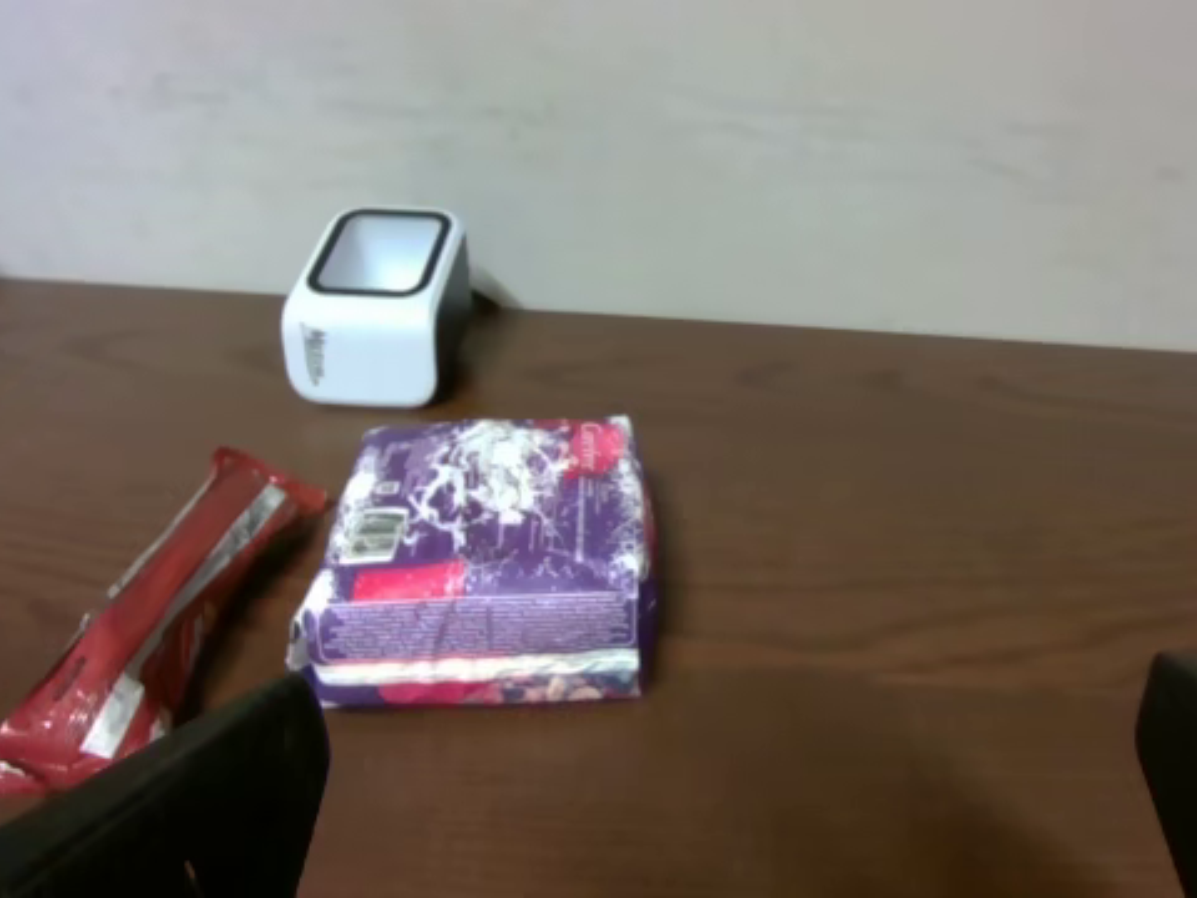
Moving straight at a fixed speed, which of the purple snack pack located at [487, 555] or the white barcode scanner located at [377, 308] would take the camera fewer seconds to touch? the purple snack pack
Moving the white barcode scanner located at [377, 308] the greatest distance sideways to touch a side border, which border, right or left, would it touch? right
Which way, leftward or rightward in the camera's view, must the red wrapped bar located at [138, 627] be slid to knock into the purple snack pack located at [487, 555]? rightward
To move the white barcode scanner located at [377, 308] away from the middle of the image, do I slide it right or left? left
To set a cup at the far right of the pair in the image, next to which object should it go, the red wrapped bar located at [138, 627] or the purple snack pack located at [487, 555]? the purple snack pack
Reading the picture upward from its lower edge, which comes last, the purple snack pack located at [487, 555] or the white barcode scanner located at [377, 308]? the white barcode scanner
